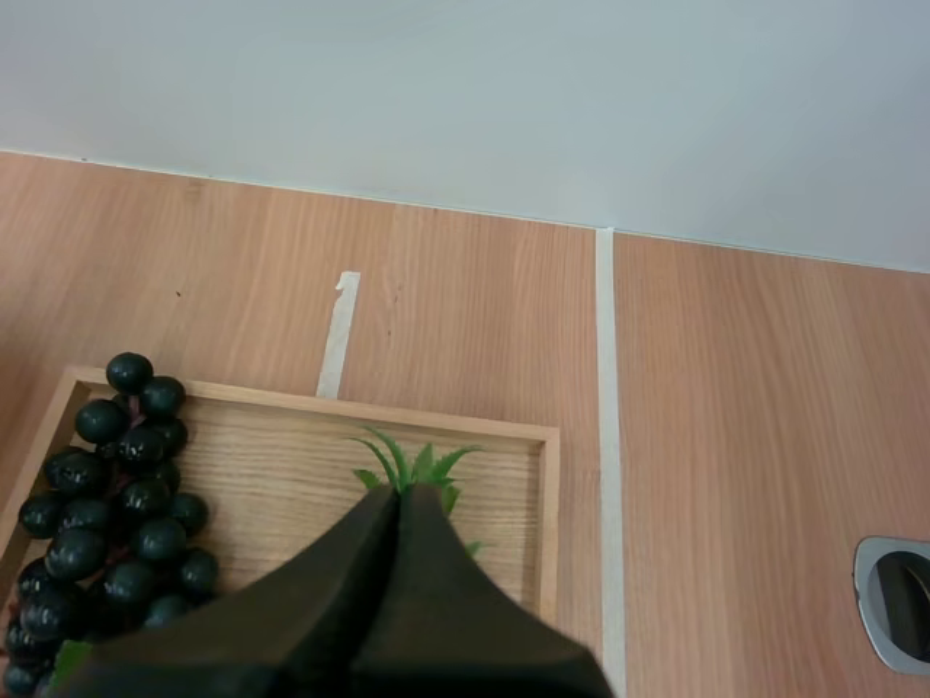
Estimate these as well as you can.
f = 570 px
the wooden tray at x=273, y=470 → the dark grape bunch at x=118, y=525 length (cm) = 7.3
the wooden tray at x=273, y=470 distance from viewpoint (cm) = 29.4
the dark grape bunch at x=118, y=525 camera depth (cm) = 24.4
